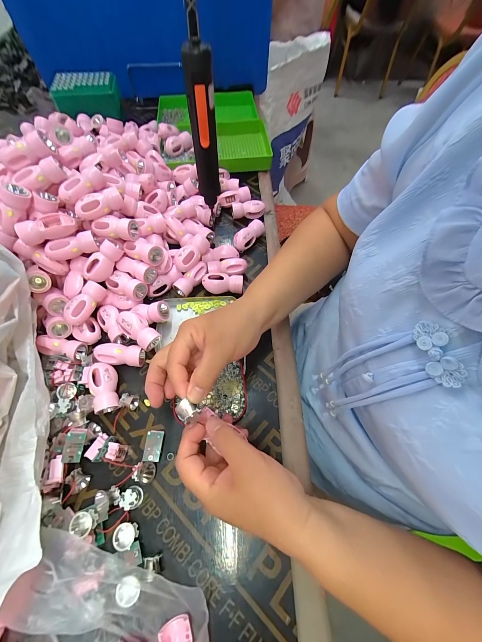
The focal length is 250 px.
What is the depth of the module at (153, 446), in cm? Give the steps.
Edges: (156, 430), (150, 461)
Real size ≈ 4.1 cm
Size in the image = √((156 − 150)² + (461 − 430)²) = 32 px
Depth = focal length × real size / size in the image = 250 × 4.1 / 32 = 32.0 cm
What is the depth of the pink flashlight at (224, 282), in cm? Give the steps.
Edges: (201, 283), (243, 283)
Real size ≈ 6.9 cm
Size in the image = 243 − 201 = 42 px
Depth = focal length × real size / size in the image = 250 × 6.9 / 42 = 41.1 cm
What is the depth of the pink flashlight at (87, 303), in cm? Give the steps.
Edges: (102, 286), (66, 321)
Real size ≈ 7.4 cm
Size in the image = √((102 − 66)² + (321 − 286)²) = 50 px
Depth = focal length × real size / size in the image = 250 × 7.4 / 50 = 37.0 cm
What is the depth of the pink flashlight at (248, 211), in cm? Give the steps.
Edges: (232, 209), (265, 209)
Real size ≈ 6.6 cm
Size in the image = 265 − 232 = 33 px
Depth = focal length × real size / size in the image = 250 × 6.6 / 33 = 50.0 cm
